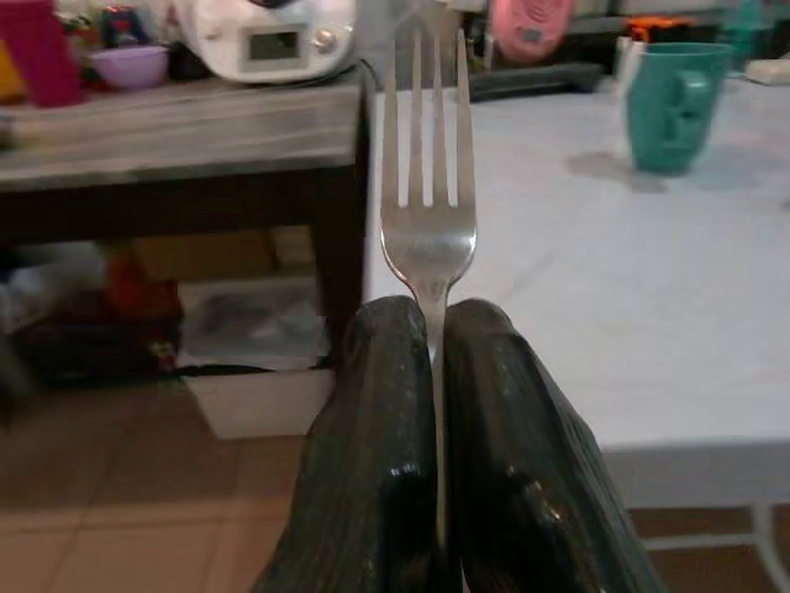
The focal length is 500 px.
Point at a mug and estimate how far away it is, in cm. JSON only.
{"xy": [679, 83], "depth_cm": 38.1}
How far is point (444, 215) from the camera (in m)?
0.121
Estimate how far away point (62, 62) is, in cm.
86.7
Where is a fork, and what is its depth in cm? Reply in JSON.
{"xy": [428, 241], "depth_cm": 11.8}
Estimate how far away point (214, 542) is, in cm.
92.7
